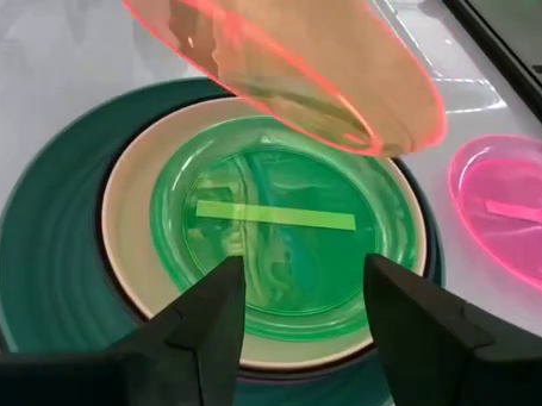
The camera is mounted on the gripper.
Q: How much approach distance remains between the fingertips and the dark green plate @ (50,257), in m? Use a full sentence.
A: The gripper's remaining advance to be level with the dark green plate @ (50,257) is 0.097m.
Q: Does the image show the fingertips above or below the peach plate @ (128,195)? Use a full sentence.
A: The fingertips appear below the peach plate @ (128,195) in the image.
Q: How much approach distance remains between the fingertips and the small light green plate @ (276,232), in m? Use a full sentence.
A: The gripper's remaining advance to be level with the small light green plate @ (276,232) is 0.125m.
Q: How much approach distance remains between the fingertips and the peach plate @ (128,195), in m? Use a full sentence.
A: The gripper's remaining advance to be level with the peach plate @ (128,195) is 0.111m.
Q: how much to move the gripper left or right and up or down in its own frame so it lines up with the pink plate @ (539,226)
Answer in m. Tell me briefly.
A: Move 0.205m to the right and 0.058m down.
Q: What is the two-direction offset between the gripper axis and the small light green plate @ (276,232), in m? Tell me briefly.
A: Move 0.003m to the left and 0.038m down.
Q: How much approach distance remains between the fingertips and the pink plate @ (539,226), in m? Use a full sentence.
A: The gripper's remaining advance to be level with the pink plate @ (539,226) is 0.185m.
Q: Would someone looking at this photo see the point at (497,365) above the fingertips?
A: No.
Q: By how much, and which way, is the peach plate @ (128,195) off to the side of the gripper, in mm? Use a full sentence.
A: The left-right offset of the peach plate @ (128,195) with respect to the end effector is 88mm to the left.
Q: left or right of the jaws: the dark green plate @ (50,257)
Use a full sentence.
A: With respect to the fingers, the dark green plate @ (50,257) is located on the left.
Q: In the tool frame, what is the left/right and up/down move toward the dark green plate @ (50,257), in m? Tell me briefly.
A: Move the gripper 0.131m to the left and 0.042m down.
